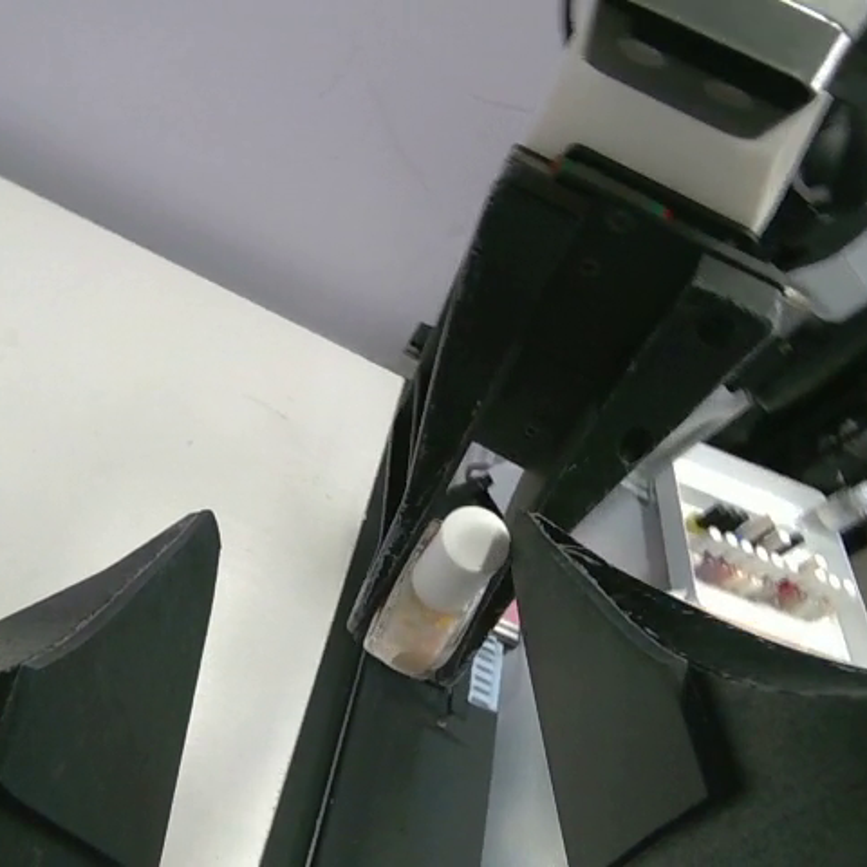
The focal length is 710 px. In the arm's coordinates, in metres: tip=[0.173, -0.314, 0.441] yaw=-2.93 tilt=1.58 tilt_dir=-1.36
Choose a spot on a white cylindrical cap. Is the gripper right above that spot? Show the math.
White cylindrical cap: at (468, 550)
Spot straight below the gripper: (108, 863)
Gap right in the picture ≈ 0.027 m
Gap up in the picture ≈ 0.002 m
Picture right, in the arm's axes = (cos(yaw), sin(yaw)) = (cos(-2.93), sin(-2.93)) = (-0.978, -0.210)
Picture up, in the arm's axes = (-sin(yaw), cos(yaw)) = (0.210, -0.978)
Move = gap right × picture right + gap up × picture up = 0.027 × (-0.978, -0.210) + 0.002 × (0.210, -0.978) = (-0.026, -0.008) m
Target = tip + move = (0.173, -0.314) + (-0.026, -0.008) = (0.147, -0.322) m
Length of the move = √((-0.026)² + (-0.008)²) = 0.027 m
Lined up (within 0.02 m)? 0.027 ≥ 0.02, so no
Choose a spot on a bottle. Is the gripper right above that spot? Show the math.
Bottle: at (421, 622)
Spot straight below the gripper: (108, 863)
Gap right in the picture ≈ 0.029 m
Gap up in the picture ≈ -0.003 m
Picture right, in the arm's axes = (cos(yaw), sin(yaw)) = (cos(-2.93), sin(-2.93)) = (-0.978, -0.210)
Picture up, in the arm's axes = (-sin(yaw), cos(yaw)) = (0.210, -0.978)
Move = gap right × picture right + gap up × picture up = 0.029 × (-0.978, -0.210) + (-0.003) × (0.210, -0.978) = (-0.029, -0.003) m
Target = tip + move = (0.173, -0.314) + (-0.029, -0.003) = (0.144, -0.317) m
Length of the move = √((-0.029)² + (-0.003)²) = 0.029 m
Lined up (within 0.02 m)? 0.029 ≥ 0.02, so no
